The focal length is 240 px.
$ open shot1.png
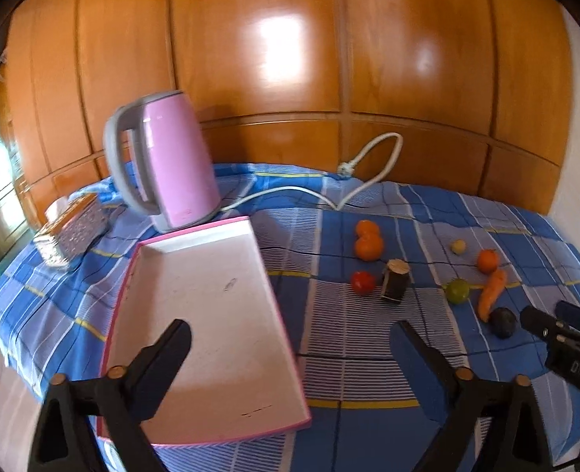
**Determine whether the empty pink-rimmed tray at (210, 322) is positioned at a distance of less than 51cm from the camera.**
Yep

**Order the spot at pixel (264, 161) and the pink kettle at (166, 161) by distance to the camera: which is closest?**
The pink kettle at (166, 161)

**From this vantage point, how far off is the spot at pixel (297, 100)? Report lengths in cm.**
46.1cm

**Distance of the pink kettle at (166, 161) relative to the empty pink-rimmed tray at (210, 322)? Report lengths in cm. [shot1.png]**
25.2cm

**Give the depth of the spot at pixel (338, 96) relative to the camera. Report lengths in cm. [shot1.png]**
44.7cm

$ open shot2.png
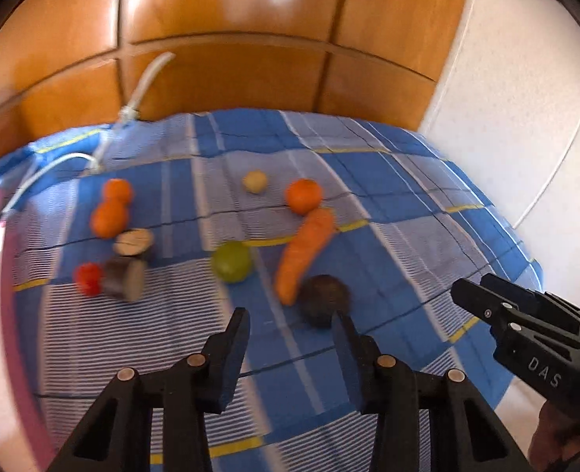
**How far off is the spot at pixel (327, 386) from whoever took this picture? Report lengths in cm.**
14.1cm

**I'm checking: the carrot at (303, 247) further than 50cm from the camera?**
Nope

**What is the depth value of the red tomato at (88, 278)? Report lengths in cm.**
14.2cm

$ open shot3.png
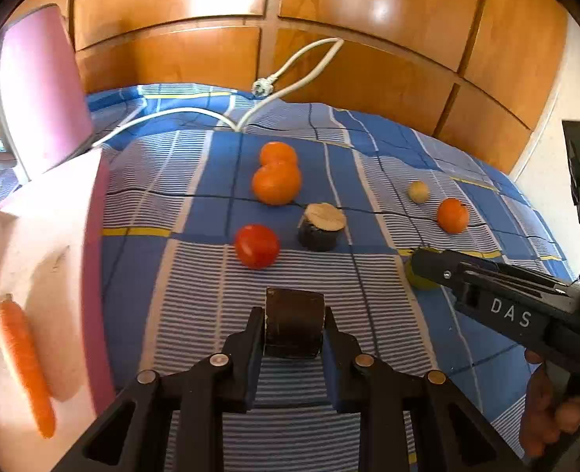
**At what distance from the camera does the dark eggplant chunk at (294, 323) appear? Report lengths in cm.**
10.0cm

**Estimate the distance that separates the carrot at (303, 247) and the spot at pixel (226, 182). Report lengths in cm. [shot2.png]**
13.3cm

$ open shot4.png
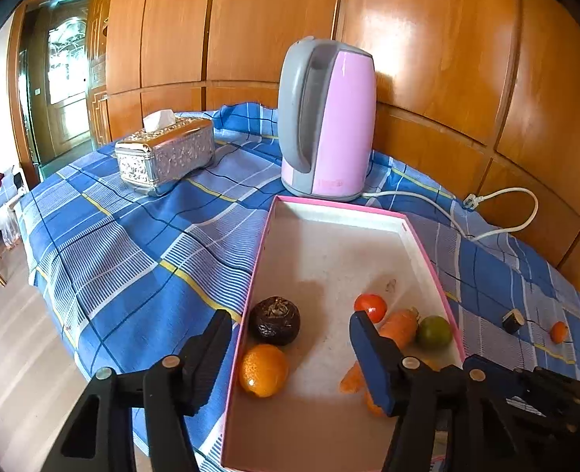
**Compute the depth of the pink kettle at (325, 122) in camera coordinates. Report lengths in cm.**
29.2cm

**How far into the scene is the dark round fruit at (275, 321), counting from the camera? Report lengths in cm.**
17.5cm

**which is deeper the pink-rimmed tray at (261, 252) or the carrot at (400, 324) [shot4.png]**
The pink-rimmed tray

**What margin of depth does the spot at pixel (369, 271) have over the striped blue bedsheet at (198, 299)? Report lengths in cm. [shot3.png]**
3.9cm

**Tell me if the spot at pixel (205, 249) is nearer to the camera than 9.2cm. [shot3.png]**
Nope

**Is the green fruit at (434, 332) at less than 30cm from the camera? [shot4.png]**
Yep

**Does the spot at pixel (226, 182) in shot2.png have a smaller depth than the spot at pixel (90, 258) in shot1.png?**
Yep

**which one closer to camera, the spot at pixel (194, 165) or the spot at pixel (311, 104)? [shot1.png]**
The spot at pixel (194, 165)

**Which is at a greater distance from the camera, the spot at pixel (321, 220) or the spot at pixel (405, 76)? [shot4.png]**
The spot at pixel (405, 76)

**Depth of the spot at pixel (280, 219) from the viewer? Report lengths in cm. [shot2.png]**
24.8cm

